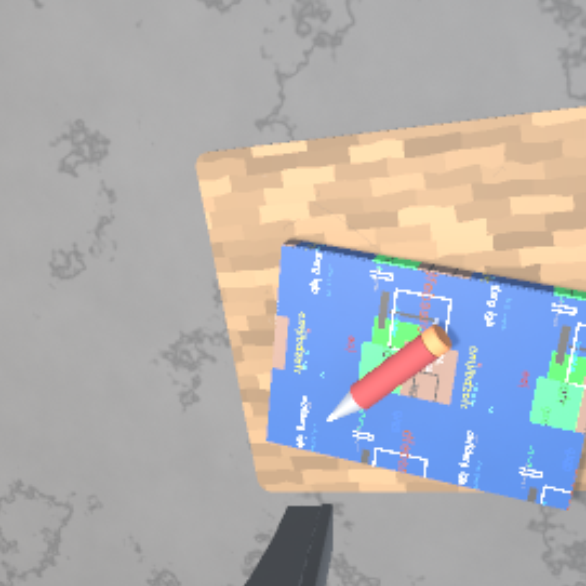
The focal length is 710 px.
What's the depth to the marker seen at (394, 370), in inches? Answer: 17.1 inches
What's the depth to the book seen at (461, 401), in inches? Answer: 17.5 inches
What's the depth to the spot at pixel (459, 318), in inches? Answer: 16.9 inches
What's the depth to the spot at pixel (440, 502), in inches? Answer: 19.4 inches
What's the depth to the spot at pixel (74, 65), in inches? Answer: 19.4 inches
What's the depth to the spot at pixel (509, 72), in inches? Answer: 15.5 inches
